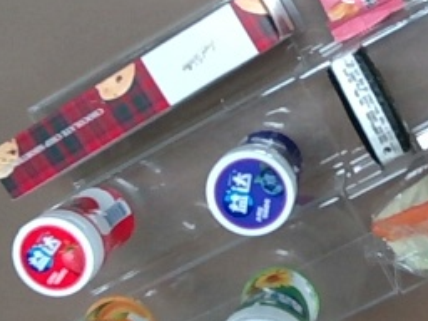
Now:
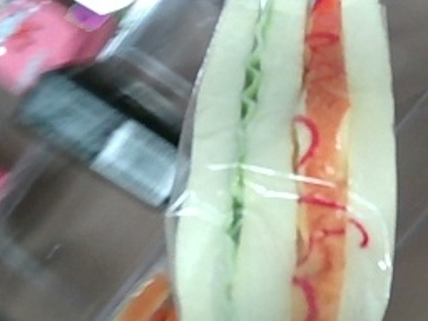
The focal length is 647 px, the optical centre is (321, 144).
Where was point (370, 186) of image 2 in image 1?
out of view
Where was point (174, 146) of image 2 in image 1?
out of view
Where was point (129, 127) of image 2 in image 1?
out of view
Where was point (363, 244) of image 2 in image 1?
out of view
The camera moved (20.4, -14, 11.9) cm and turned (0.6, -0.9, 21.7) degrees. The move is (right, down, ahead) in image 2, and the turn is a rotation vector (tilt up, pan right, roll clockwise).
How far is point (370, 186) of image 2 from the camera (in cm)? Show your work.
Match in image 1: out of view, so can't triangulate
Estimated depth ≈ 14.9 cm
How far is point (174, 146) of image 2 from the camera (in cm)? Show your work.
Match in image 1: out of view, so can't triangulate
Estimated depth ≈ 27.0 cm
